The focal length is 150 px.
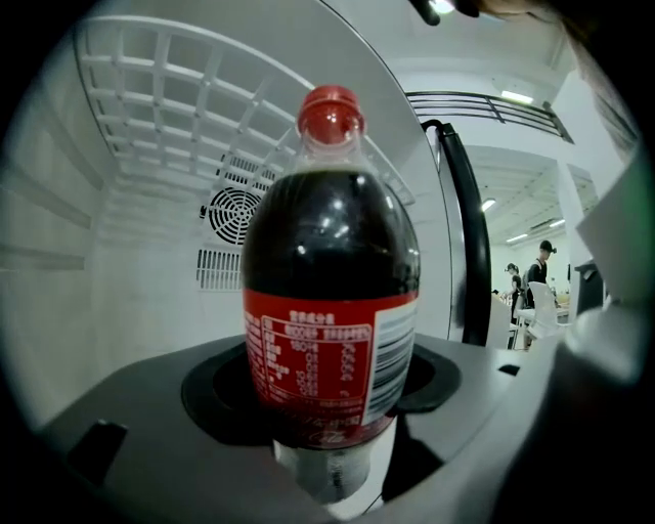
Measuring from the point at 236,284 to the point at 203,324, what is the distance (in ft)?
0.221

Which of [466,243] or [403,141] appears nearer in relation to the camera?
[466,243]

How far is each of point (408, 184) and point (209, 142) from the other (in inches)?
9.90

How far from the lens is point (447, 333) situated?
0.150 m

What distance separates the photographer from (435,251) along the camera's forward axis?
0.572 feet

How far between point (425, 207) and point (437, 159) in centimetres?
8.6

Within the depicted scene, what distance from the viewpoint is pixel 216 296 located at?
0.544 feet

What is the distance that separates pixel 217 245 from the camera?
17.1cm

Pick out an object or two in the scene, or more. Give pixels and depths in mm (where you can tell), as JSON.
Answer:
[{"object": "cola bottle", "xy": [331, 288], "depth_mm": 50}, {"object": "white wire shelf", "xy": [153, 93]}, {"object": "round fan grille", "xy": [233, 213], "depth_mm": 179}]

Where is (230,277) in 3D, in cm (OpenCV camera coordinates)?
(-12.5, 2.4, 18.1)

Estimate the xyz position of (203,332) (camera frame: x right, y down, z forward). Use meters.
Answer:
(-0.151, 0.089, 0.147)

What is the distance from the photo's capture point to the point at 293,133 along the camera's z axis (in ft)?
0.339

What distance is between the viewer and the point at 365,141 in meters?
0.110

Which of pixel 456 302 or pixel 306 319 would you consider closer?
pixel 306 319

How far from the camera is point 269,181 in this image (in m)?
0.170

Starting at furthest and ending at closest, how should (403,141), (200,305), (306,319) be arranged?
(403,141)
(200,305)
(306,319)

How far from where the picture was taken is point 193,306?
14.5cm

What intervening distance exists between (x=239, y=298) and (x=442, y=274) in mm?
262
